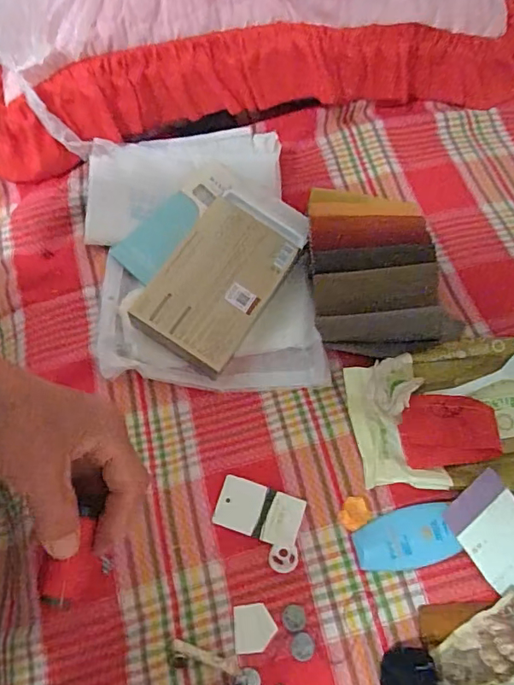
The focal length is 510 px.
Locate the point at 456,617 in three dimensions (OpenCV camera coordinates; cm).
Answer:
(15.4, 21.3, 39.3)

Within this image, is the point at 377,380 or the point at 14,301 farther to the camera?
the point at 14,301

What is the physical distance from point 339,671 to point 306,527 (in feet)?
0.344

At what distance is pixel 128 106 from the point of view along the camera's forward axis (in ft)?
1.812

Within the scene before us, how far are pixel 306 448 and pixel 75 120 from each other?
0.421 m

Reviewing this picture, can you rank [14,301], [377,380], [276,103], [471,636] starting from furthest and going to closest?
[276,103]
[14,301]
[377,380]
[471,636]

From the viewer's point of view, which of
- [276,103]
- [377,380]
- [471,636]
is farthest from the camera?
[276,103]

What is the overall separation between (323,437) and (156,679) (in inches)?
9.05

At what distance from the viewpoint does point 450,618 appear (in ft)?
1.292

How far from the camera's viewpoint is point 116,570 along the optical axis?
0.414 metres

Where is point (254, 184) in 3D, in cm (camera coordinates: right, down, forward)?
(-0.2, -17.3, 55.5)

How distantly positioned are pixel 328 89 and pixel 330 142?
0.198ft

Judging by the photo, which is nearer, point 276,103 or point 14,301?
point 14,301

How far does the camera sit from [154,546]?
0.418m

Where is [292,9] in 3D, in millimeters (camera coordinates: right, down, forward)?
(39, -365, 559)

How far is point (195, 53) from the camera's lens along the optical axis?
0.545 m

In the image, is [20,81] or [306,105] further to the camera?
[306,105]

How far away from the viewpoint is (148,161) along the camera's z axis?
1.872 ft

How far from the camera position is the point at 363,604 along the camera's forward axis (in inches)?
15.72

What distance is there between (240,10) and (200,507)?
51.1cm

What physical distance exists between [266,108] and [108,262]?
0.887 ft

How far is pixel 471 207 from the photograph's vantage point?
23.48 inches

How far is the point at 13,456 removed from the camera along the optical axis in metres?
0.270
